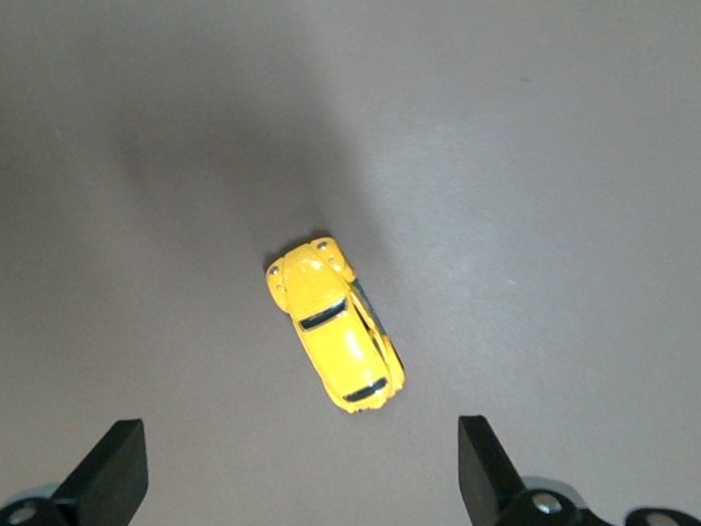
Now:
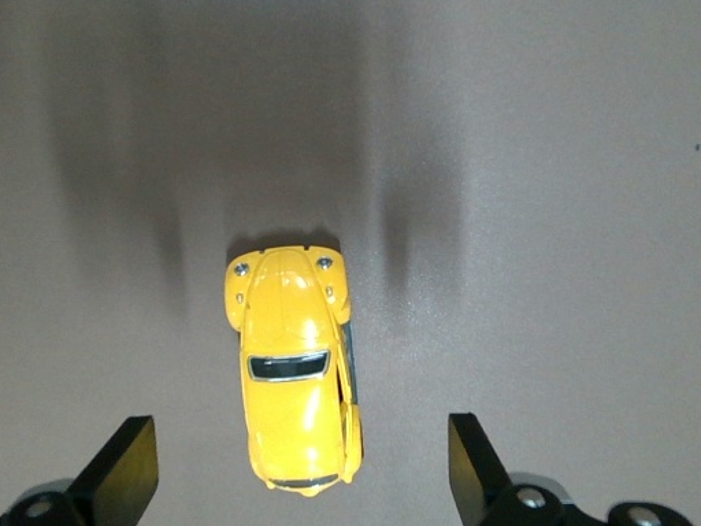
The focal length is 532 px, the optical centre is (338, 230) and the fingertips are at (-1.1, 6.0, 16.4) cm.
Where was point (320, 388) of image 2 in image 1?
[348, 320]
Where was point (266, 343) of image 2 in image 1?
[305, 308]
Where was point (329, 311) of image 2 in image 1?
[337, 275]
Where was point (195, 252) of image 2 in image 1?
[243, 275]
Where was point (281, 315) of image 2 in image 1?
[308, 288]
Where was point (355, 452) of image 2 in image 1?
[395, 363]
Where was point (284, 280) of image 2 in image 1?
[302, 267]
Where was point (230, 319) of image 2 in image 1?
[280, 306]
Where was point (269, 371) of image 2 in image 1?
[313, 323]
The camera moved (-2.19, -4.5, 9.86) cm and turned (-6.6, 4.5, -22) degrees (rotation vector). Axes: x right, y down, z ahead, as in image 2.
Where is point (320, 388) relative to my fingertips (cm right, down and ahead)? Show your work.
Match in image 1: (348, 320)
Lens distortion: small
With the camera's turn undone = (348, 320) rotated by (6.6, -4.5, 22) degrees = (285, 249)
Parallax in y = 249 − 388 = -139 px
Pixels from centre = 249 − 230 = 19 px
Depth = (focal length × move down − pixels from centre × move ahead) ÷ parallax = (532 × (-4.5) − 19 × 9.86) ÷ (-139) = (-2394 − 187.34) ÷ (-139) = -2581.34 ÷ (-139) = 18.6 cm
Right of the camera = (x − centre x) × depth ÷ focal length = (320 − 338) × 18.6 ÷ 532 = -0.6 cm
Down from the camera = (y − centre y) × depth ÷ focal length = (388 − 230) × 18.6 ÷ 532 = 5.5 cm
Offset = (right, down, depth) − fingertips = (-0.6, 5.5, 18.6) − (-1.1, 6.0, 16.4) = (0.5, -0.5, 2.2) cm
Would closing now pinch that exact spot? no
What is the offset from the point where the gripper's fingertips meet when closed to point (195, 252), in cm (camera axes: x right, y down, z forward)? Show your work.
Match in image 1: (243, 275)
Lens distortion: small
With the camera's turn undone = (243, 275) rotated by (6.6, -4.5, 22) degrees = (202, 168)
Parallax in y = 168 − 252 = -84 px
Pixels from centre = 168 − 230 = -62 px
Depth = (focal length × move down − pixels from centre × move ahead) ÷ parallax = (532 × (-4.5) − (-62) × 9.86) ÷ (-84) = (-2394 − (-611.32)) ÷ (-84) = -1782.68 ÷ (-84) = 21.2 cm
Right of the camera = (x − centre x) × depth ÷ focal length = (195 − 338) × 21.2 ÷ 532 = -5.7 cm
Down from the camera = (y − centre y) × depth ÷ focal length = (252 − 230) × 21.2 ÷ 532 = 0.9 cm
Offset = (right, down, depth) − fingertips = (-5.7, 0.9, 21.2) − (-1.1, 6.0, 16.4) = (-4.6, -5.1, 4.8) cm
Would closing now pinch that exact spot? no
